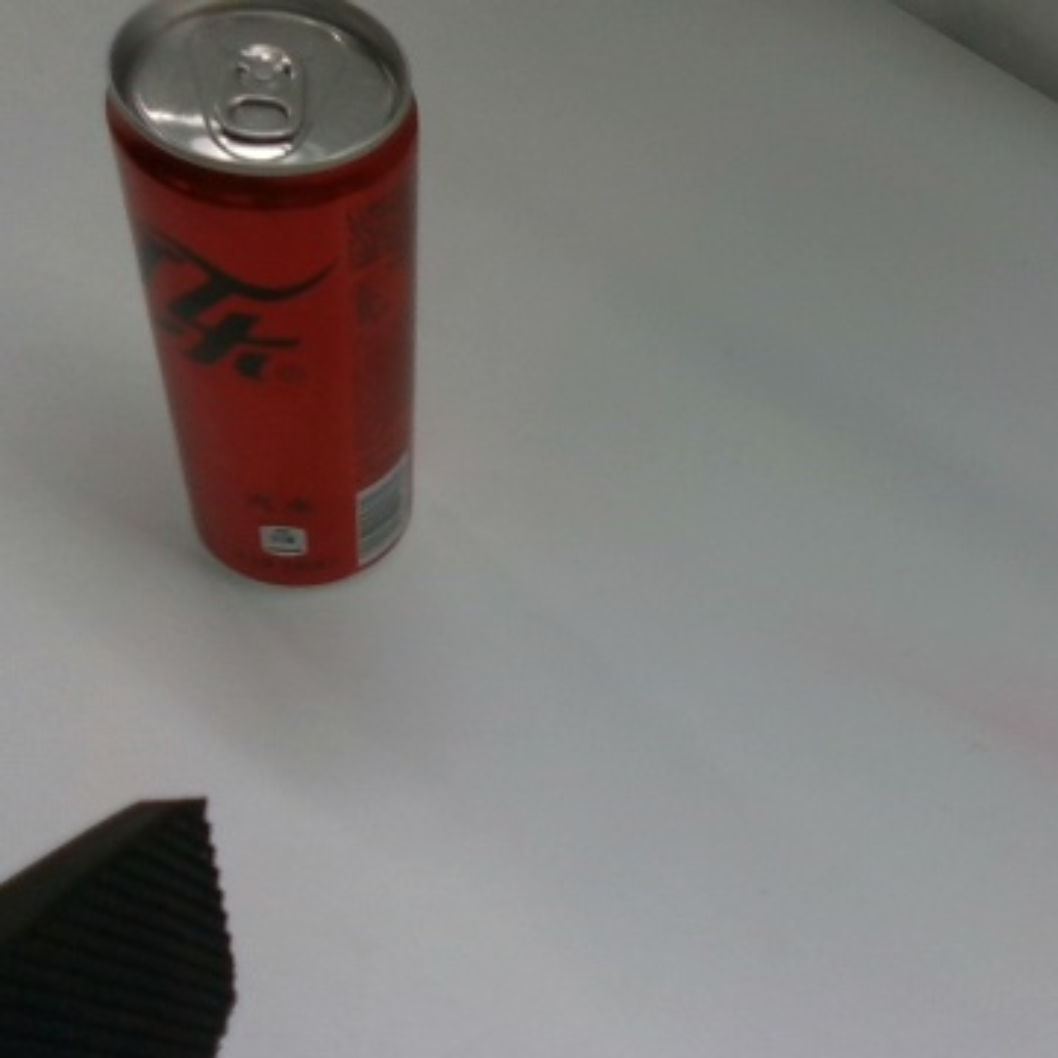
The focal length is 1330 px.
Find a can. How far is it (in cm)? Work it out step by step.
Position in the image: (263, 101)
Edges: (145, 292), (412, 292)
Apparent span = 412 - 145 = 267 px
Actual span ≈ 5.0 cm
Distance = focal length × actual span / apparent span = 1330 × 5.0 / 267 = 24.9 cm
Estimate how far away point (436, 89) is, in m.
0.474
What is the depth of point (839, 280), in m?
0.467
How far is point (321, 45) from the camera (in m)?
0.245
